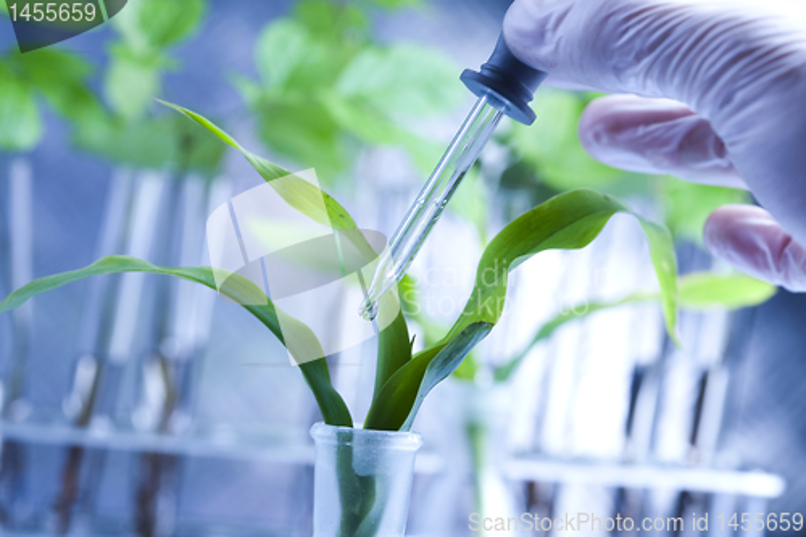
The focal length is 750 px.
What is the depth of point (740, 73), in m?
0.18
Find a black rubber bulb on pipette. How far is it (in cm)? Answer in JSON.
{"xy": [506, 83], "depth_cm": 17.6}
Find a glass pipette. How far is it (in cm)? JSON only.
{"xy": [457, 160], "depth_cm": 18.9}
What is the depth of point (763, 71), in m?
0.17
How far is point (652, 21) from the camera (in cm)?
18.5
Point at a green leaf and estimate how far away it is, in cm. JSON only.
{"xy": [331, 218], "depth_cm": 17.3}
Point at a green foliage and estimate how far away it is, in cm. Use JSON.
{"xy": [490, 292], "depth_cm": 16.0}
